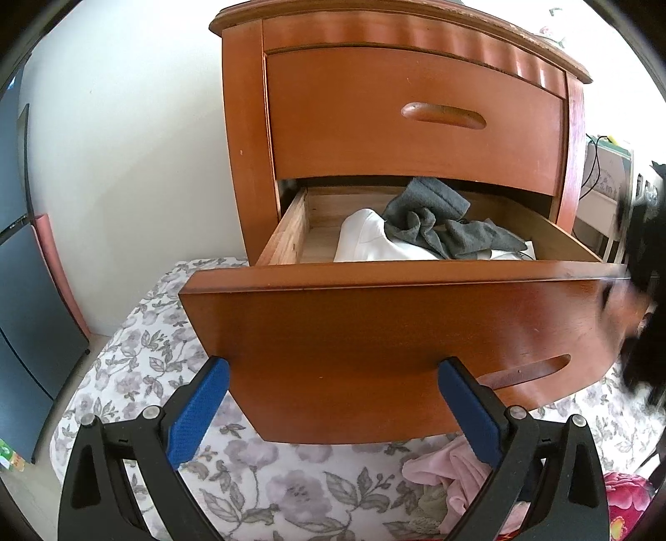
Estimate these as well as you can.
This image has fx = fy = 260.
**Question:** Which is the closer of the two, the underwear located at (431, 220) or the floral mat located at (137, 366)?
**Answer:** The underwear

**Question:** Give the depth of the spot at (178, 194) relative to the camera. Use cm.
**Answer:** 64.2 cm

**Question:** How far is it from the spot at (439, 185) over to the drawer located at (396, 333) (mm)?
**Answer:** 242 mm

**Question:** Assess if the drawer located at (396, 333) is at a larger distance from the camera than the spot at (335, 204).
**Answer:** No

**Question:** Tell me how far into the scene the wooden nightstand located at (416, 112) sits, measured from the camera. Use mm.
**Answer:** 215 mm

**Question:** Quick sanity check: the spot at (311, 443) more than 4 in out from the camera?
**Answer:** Yes

